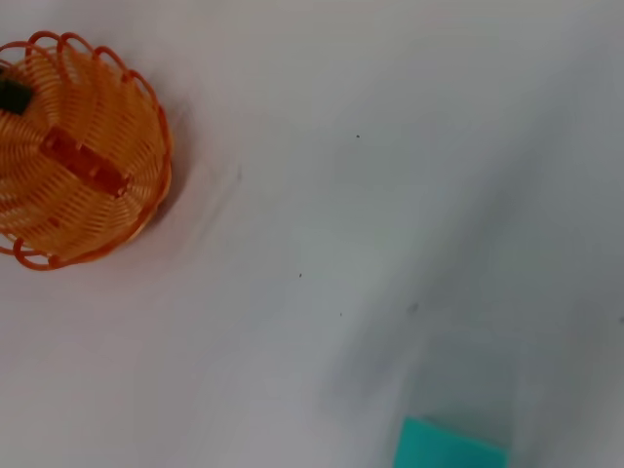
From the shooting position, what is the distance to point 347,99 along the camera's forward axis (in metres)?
0.233

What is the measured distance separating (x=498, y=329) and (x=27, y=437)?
0.618 feet

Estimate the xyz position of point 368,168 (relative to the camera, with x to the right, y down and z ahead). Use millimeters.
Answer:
(27, -23, 229)

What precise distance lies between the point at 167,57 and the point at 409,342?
14.9 cm

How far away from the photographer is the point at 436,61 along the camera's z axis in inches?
8.98

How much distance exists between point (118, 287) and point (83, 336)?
0.025 metres

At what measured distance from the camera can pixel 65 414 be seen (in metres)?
0.243

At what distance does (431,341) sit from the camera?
219 mm

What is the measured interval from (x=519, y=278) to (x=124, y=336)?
0.151 meters

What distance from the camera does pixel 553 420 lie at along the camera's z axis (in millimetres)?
210

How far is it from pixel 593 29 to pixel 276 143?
0.121 m

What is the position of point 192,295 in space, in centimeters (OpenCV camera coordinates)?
(-4.0, 2.7, 23.7)

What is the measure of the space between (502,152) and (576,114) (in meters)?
0.028

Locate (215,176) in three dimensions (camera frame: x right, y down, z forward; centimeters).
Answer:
(-3.1, -2.0, 23.8)

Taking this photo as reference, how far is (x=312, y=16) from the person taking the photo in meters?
0.239

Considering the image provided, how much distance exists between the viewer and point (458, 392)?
0.216 meters

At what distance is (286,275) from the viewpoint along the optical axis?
0.231 m

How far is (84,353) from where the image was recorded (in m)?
0.245
